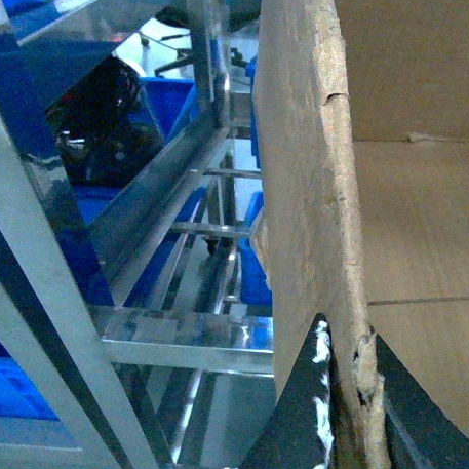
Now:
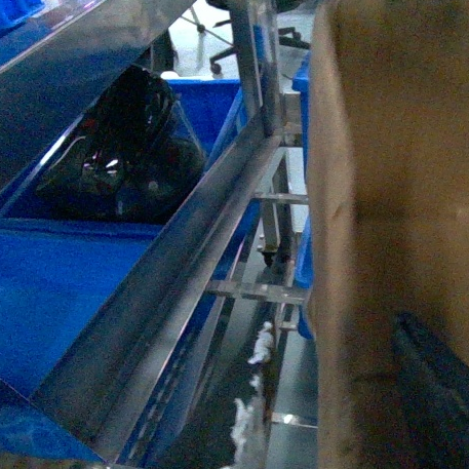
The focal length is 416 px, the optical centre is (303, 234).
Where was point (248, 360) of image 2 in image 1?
on the gripper
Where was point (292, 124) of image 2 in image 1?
[240, 119]
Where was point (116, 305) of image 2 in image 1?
[114, 212]
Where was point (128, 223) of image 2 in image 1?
[95, 186]
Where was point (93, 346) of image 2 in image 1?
[100, 235]
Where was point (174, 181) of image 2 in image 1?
[136, 156]
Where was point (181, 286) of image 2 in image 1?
[154, 219]
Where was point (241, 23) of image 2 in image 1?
[200, 30]
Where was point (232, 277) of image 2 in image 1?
[192, 223]
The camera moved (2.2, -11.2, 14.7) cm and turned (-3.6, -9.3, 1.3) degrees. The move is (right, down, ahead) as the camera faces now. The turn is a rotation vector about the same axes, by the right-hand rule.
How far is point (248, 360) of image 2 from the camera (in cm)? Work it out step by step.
Same point in image 1: it moves with the camera, so can't triangulate
Depth ~ 8.0 cm
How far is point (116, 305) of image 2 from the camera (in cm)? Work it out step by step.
Same point in image 1: (114, 212)
Lens distortion: small
With the camera's turn undone = (114, 212) rotated by (3.6, 9.3, -1.3) degrees = (189, 191)
Parallax in y = 191 - 305 = -114 px
Pixels from centre = 191 - 234 = -43 px
Depth = (focal length * move down - pixels from centre * move ahead) / parallax = (416 * (-11.2) - (-43) * 14.7) / (-114) = (-4659.2 - (-632.1)) / (-114) = -4027.1 / (-114) = 35.3 cm
